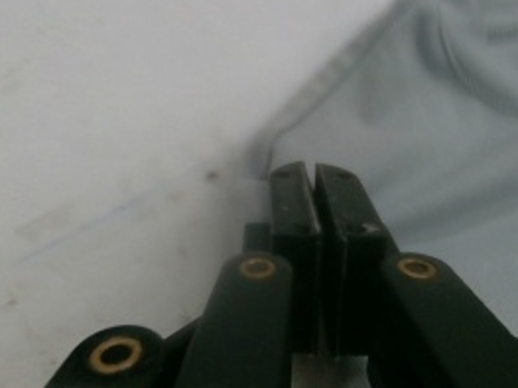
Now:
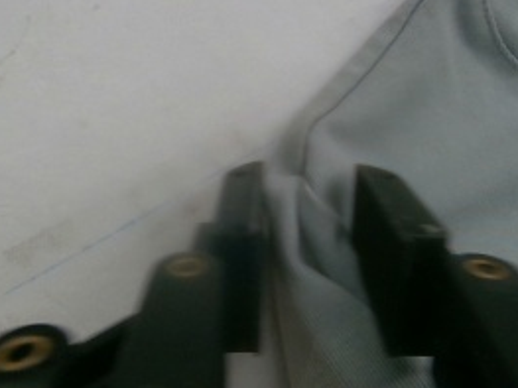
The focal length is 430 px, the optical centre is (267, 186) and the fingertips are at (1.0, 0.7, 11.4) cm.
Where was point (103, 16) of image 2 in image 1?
[105, 29]
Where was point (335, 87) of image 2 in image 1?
[300, 103]
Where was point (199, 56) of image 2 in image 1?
[188, 64]
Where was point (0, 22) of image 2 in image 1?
[17, 33]
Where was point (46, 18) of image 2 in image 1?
[55, 30]
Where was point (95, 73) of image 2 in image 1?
[96, 79]
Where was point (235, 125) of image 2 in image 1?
[216, 125]
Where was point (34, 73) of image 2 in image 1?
[44, 78]
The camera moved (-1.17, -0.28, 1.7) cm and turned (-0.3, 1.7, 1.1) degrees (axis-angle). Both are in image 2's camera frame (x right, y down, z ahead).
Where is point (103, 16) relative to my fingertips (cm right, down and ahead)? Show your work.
Same point in image 1: (105, 29)
Lens distortion: small
Corrected for the turn = (105, 29) rotated by (0.3, -1.7, -1.1) degrees = (87, 28)
Parallax in x = 87 - 103 = -16 px
Pixels from centre = 87 - 267 = -180 px
Depth = (focal length · move right - pixels from centre · move ahead) / parallax = (430 · (-1.17) - (-180) · 1.7) / (-16) = (-503.1 - (-306)) / (-16) = -197.1 / (-16) = 12.3 cm
Right of the camera = (x - centre x) · depth / focal length = (103 - 267) · 12.3 / 430 = -4.7 cm
Down from the camera = (y - centre y) · depth / focal length = (16 - 186) · 12.3 / 430 = -4.9 cm
From the fingertips = (right, down, depth) - fingertips = (-4.7, -4.9, 12.3) - (1.0, 0.7, 11.4) = (-5.7, -5.6, 0.9) cm
Would closing now pinch that exact spot? no
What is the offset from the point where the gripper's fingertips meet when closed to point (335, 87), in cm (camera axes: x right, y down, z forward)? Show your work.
Same point in image 1: (300, 103)
Lens distortion: small
Corrected for the turn = (300, 103) rotated by (0.3, -1.7, -1.1) degrees = (286, 100)
Parallax in x = 286 - 335 = -49 px
Pixels from centre = 286 - 267 = 19 px
Depth = (focal length · move right - pixels from centre · move ahead) / parallax = (430 · (-1.17) - 19 · 1.7) / (-49) = (-503.1 - 32.3) / (-49) = -535.4 / (-49) = 10.9 cm
Right of the camera = (x - centre x) · depth / focal length = (335 - 267) · 10.9 / 430 = 1.7 cm
Down from the camera = (y - centre y) · depth / focal length = (87 - 186) · 10.9 / 430 = -2.5 cm
From the fingertips = (right, down, depth) - fingertips = (1.7, -2.5, 10.9) - (1.0, 0.7, 11.4) = (0.7, -3.2, -0.5) cm
Would closing now pinch that exact spot? no
